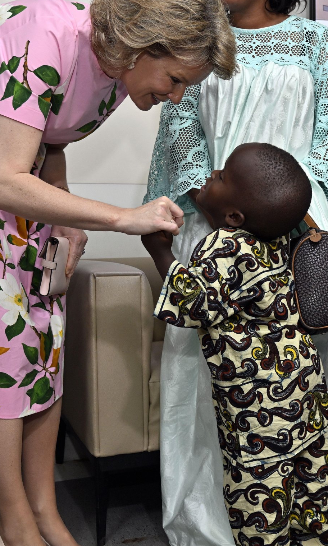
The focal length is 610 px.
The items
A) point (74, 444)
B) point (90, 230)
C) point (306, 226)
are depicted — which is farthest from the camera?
point (74, 444)

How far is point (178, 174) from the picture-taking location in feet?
5.30

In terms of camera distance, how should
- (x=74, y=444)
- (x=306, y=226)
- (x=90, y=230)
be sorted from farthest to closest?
(x=74, y=444), (x=306, y=226), (x=90, y=230)

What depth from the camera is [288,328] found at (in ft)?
4.30

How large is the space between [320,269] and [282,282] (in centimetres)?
9

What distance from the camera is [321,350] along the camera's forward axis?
158 cm

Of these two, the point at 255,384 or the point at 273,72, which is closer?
the point at 255,384

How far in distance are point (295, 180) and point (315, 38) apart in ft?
1.85

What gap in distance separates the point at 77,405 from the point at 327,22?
6.80 ft

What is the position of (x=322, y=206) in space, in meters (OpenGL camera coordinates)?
(0.39, 0.17, -1.51)

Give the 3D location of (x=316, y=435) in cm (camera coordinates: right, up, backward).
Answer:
(34, -36, -135)

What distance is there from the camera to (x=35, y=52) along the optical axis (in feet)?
3.77

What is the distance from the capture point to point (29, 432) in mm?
1446

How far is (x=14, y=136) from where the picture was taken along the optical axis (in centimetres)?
114

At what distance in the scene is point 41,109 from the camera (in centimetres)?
116

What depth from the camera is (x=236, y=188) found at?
1259 mm

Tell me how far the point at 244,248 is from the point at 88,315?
54 cm

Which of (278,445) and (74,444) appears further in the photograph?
(74,444)

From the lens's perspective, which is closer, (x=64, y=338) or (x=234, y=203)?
(x=234, y=203)

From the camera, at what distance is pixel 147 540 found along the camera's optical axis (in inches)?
66.7

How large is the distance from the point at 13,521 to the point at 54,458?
182 mm

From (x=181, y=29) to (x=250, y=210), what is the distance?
37 cm

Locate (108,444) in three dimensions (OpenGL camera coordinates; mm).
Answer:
(-148, -456, -1622)
